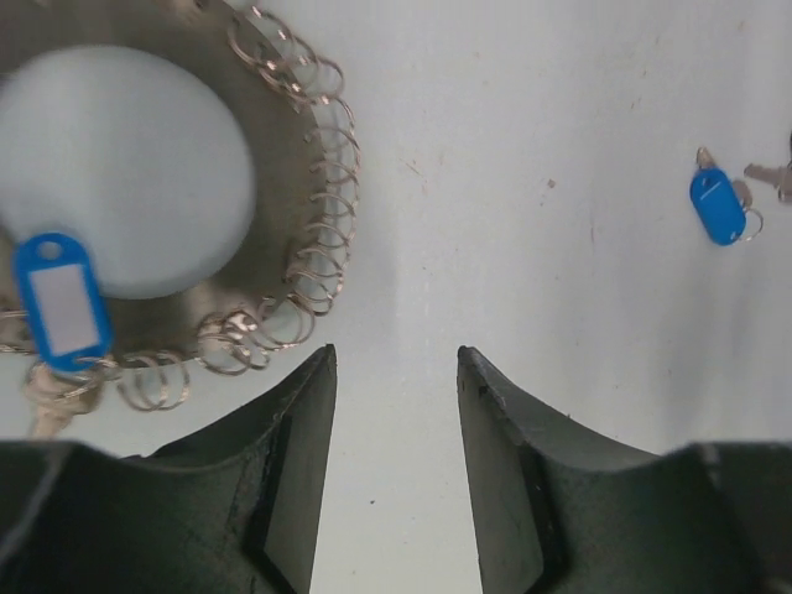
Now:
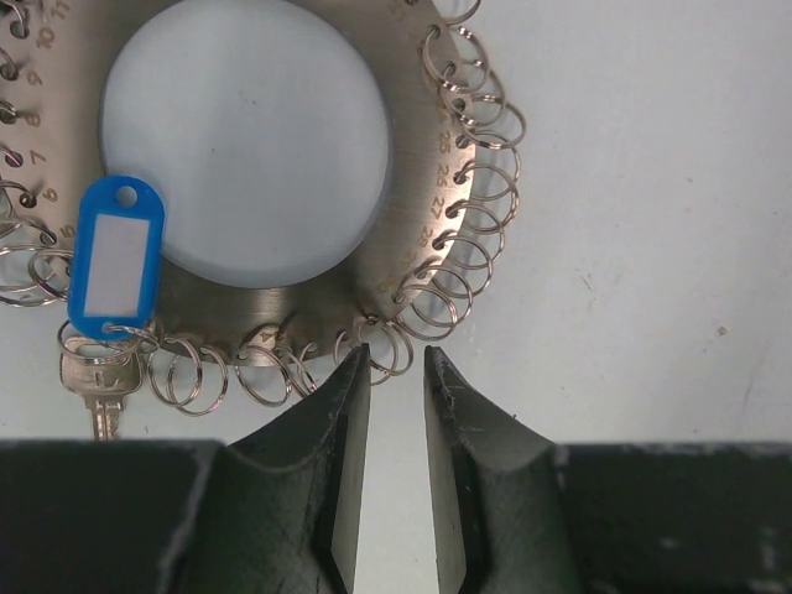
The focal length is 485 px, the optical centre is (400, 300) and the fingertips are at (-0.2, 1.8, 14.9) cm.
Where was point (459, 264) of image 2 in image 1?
[329, 216]
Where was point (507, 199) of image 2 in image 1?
[350, 150]
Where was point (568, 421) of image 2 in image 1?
[442, 300]
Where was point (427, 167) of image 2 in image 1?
[278, 139]
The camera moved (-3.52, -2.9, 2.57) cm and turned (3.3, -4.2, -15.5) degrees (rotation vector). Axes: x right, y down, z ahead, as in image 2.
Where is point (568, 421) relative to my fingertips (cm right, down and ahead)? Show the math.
Same point in image 1: (442, 300)
Lens distortion: small
With the camera's turn undone = (442, 300) rotated by (-3.3, 4.2, 15.5) degrees = (472, 344)
Shift in x = 472 − 568 = -96 px
Pixels from centre = 472 − 400 = 72 px
Depth = (focal length × move right − pixels from centre × move ahead) / shift = (485 × (-3.52) − 72 × 2.57) / (-96) = (-1707.2 − 185.04) / (-96) = -1892.24 / (-96) = 19.7 cm
Right of the camera = (x − centre x) × depth / focal length = (568 − 400) × 19.7 / 485 = 6.8 cm
Down from the camera = (y − centre y) × depth / focal length = (421 − 300) × 19.7 / 485 = 4.9 cm
From the fingertips = (right, down, depth) − fingertips = (6.8, 4.9, 19.7) − (-0.2, 1.8, 14.9) = (7.0, 3.1, 4.8) cm
Would the fingertips close on that exact spot? no
